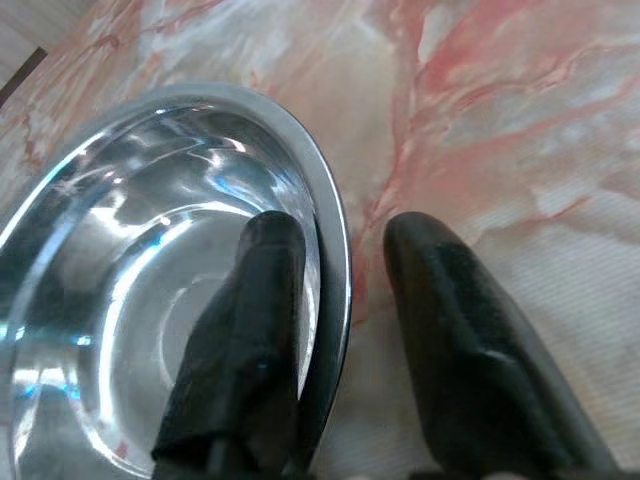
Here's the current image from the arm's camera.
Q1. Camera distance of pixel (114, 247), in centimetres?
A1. It's 16.5 cm away.

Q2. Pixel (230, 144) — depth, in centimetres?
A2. 14.4 cm, roughly.

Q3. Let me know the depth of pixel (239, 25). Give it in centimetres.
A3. Approximately 26.1 cm.

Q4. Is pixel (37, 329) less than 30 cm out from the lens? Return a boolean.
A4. True

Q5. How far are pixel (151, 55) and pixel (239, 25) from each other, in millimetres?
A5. Roughly 120 mm in a straight line.

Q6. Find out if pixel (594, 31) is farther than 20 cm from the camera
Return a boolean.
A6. False

